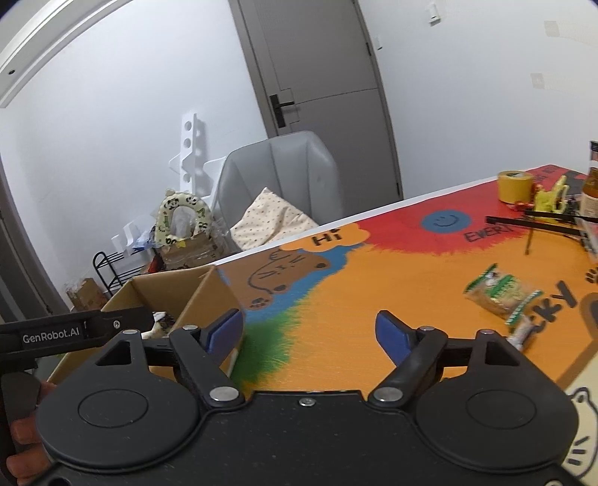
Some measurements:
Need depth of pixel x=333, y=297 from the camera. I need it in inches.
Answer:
14.4
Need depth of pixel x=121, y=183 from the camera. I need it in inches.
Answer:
68.4
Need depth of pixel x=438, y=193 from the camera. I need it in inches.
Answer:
22.8
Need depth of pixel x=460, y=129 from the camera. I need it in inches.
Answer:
42.9
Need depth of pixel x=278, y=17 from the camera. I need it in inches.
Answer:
56.1
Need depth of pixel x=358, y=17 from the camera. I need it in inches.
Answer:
57.9
